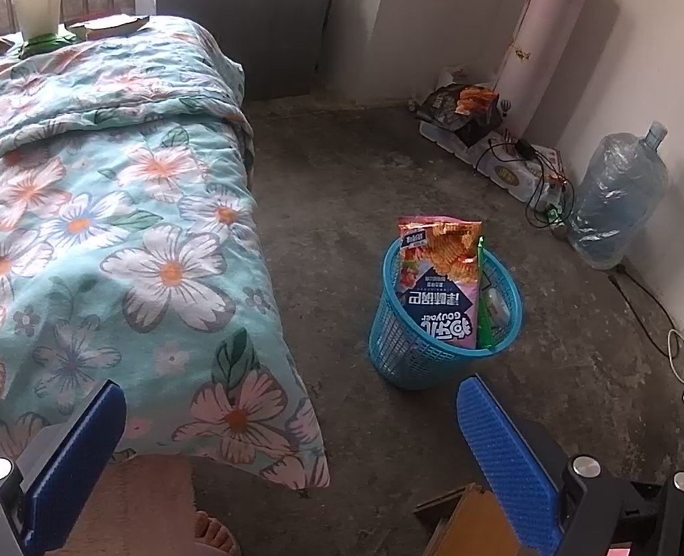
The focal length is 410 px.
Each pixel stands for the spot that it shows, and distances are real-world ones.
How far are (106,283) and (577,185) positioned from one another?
1461 millimetres

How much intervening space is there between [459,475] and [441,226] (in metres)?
0.437

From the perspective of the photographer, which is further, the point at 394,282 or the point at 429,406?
the point at 429,406

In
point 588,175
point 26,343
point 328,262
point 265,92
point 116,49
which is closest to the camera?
point 26,343

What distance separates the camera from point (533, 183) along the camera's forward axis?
118.8 centimetres

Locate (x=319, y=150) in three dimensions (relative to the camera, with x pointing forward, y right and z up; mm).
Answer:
(1153, -59, 369)

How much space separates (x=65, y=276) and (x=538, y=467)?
0.732 ft

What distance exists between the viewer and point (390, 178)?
1.141 metres

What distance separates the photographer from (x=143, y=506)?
205mm

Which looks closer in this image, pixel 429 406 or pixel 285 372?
pixel 285 372

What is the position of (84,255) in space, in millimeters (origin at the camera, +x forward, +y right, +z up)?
(196, -142, 12)

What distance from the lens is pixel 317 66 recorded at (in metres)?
1.395

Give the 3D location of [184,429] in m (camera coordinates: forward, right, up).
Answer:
(0.191, -0.079, -0.079)

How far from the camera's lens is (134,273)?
7.82 inches

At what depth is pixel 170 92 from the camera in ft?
1.031

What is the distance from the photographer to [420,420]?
71.6 cm

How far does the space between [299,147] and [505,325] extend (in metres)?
0.785

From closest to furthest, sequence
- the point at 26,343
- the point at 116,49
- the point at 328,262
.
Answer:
the point at 26,343 → the point at 116,49 → the point at 328,262

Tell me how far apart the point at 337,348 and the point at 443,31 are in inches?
48.00

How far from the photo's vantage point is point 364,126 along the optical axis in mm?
1303

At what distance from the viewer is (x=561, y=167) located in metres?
1.259

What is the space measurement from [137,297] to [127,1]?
243.9 centimetres

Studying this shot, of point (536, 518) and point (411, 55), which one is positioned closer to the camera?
point (536, 518)
